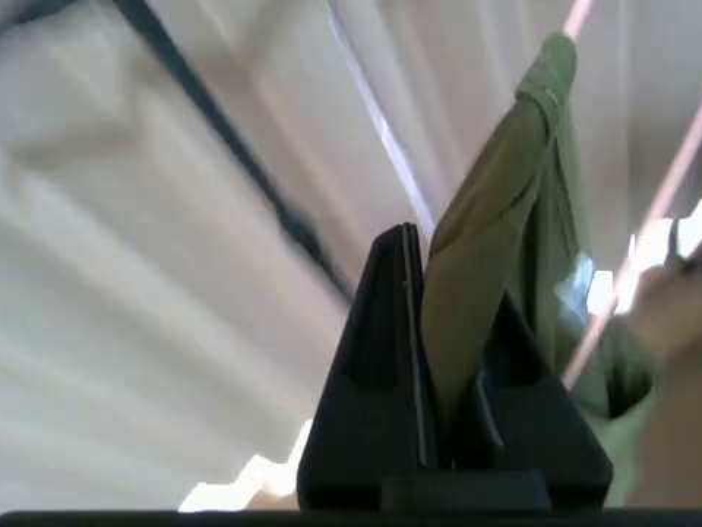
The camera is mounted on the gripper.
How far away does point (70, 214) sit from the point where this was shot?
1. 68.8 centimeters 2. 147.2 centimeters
1
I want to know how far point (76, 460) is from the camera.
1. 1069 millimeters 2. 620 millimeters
1
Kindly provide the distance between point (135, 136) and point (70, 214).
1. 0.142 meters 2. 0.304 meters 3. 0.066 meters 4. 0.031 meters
1
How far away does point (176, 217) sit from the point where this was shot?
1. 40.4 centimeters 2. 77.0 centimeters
2
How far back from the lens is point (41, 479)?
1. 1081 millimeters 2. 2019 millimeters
1
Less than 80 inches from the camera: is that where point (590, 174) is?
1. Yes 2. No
1
